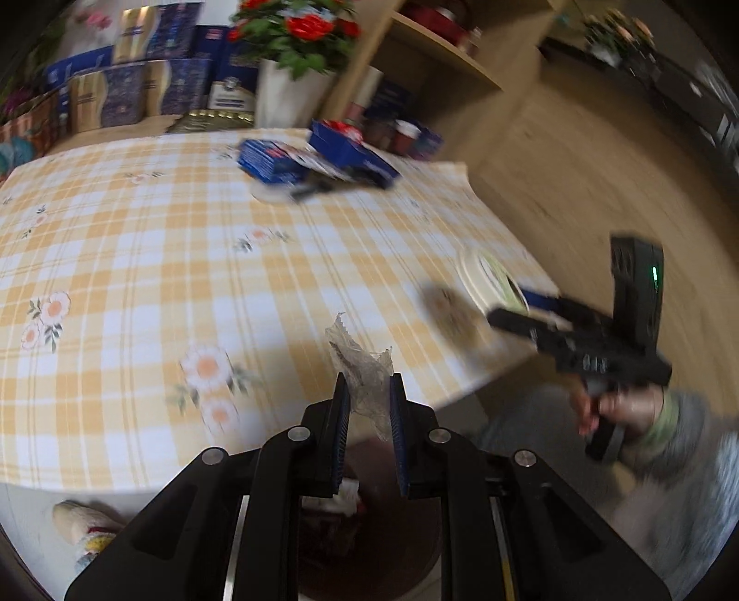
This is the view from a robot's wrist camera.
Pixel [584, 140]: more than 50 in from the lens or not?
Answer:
Nope
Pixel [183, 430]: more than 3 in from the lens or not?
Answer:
Yep
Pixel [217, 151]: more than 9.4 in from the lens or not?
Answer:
Yep
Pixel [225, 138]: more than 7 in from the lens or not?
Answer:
Yep
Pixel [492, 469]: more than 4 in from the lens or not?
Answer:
Nope
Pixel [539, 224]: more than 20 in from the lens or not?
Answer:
Yep
